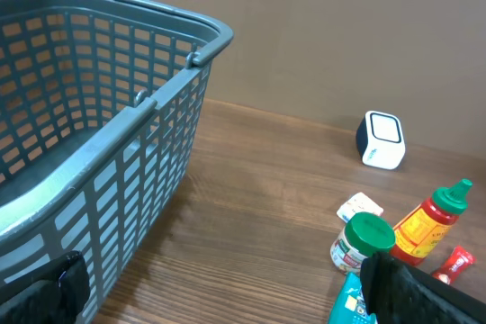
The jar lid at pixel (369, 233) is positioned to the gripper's right.
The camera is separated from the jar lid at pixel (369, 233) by 417 millimetres.
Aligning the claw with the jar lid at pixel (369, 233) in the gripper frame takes 201 millimetres right and 202 millimetres down.
